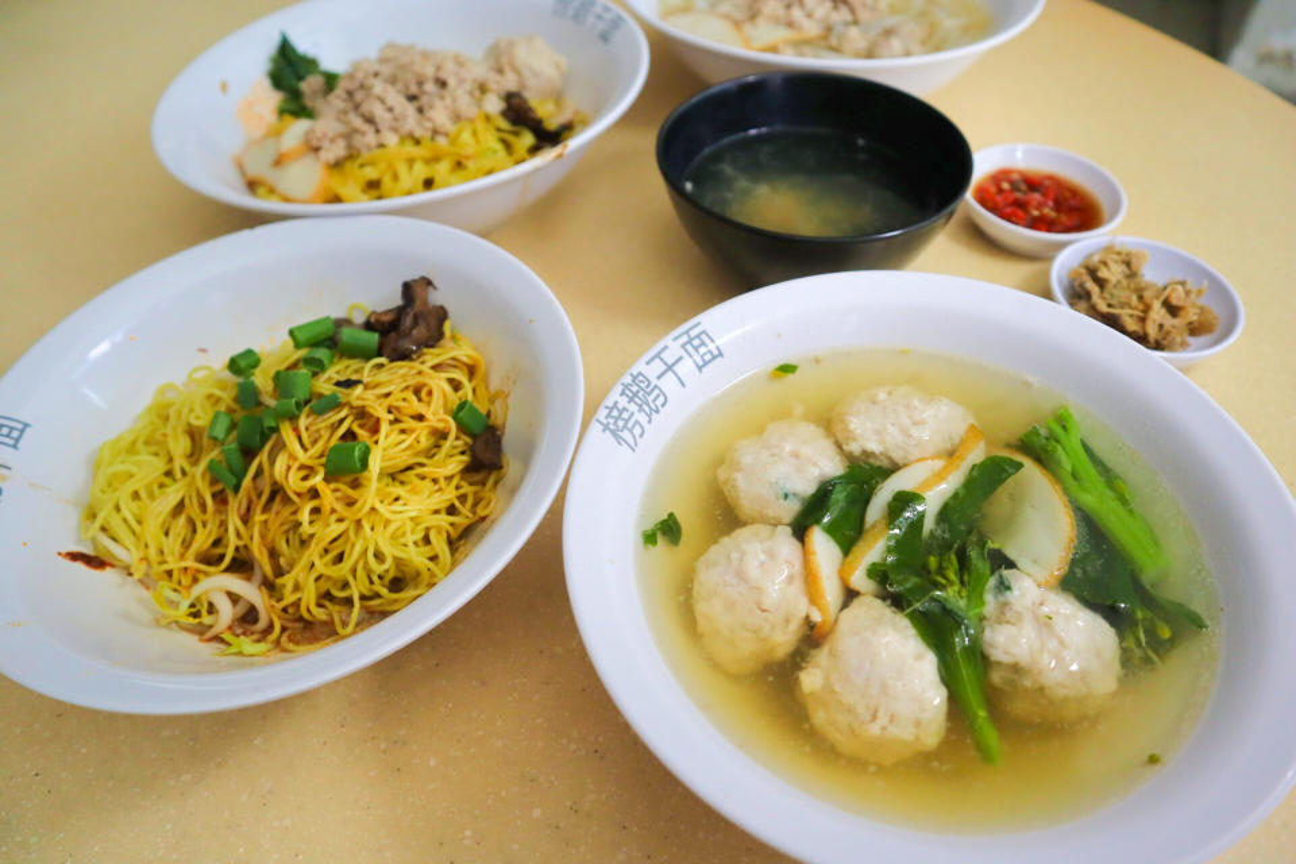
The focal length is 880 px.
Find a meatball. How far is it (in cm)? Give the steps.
Pixel: (875, 686)
Edges: (849, 605), (899, 759)
Span in the image = sqrt((899 - 849)^2 + (759 - 605)^2) = 162 px
True span: about 3.9 cm
Distance from the camera = focal length * true span / span in the image = 880 * 3.9 / 162 = 21.2 cm
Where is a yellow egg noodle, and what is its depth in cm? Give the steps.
Pixel: (292, 506)
Edges: (97, 551), (502, 425)
Span in the image = sqrt((502 - 97)^2 + (551 - 425)^2) = 424 px
True span: about 12.5 cm
Distance from the camera = focal length * true span / span in the image = 880 * 12.5 / 424 = 25.9 cm
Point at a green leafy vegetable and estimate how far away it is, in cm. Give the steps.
Pixel: (947, 591)
Edges: (920, 494), (987, 762)
Span in the image = sqrt((987 - 920)^2 + (762 - 494)^2) = 276 px
True span: about 7.3 cm
Distance from the camera = focal length * true span / span in the image = 880 * 7.3 / 276 = 23.3 cm
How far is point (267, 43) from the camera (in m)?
0.400
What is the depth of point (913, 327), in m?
0.275
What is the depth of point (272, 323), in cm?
30.8
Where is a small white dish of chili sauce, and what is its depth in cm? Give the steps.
Pixel: (1041, 197)
Edges: (968, 189), (1125, 208)
Span in the image = sqrt((1125 - 968)^2 + (208 - 189)^2) = 158 px
True span: about 6.5 cm
Distance from the camera = focal length * true span / span in the image = 880 * 6.5 / 158 = 36.2 cm
